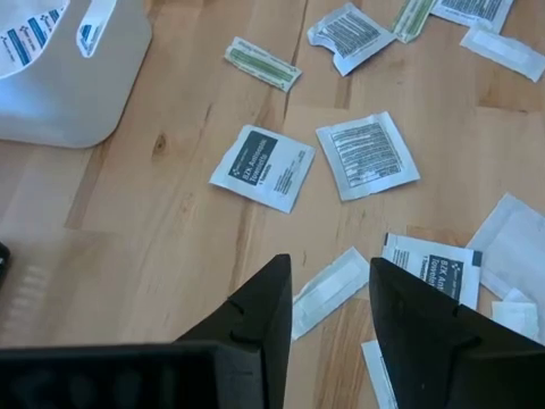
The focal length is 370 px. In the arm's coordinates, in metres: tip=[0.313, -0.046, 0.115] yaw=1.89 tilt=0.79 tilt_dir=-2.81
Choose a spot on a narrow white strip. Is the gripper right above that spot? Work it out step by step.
Narrow white strip: at (325, 291)
Where the gripper would land: (322, 323)
Gap right in the picture ≈ 0.002 m
Gap up in the picture ≈ 0.018 m
Picture right, in the arm's axes = (cos(yaw), sin(yaw)) = (cos(1.89), sin(1.89)) = (-0.314, 0.949)
Picture up, in the arm's axes = (-sin(yaw), cos(yaw)) = (-0.949, -0.314)
Move = gap right × picture right + gap up × picture up = 0.002 × (-0.314, 0.949) + 0.018 × (-0.949, -0.314) = (-0.018, -0.004) m
New position = tip + move = (0.313, -0.046) + (-0.018, -0.004) = (0.295, -0.050) m
Length of the move = √((-0.018)² + (-0.004)²) = 0.018 m
Lined up (within 0.02 m)? 0.018 < 0.02, so yes
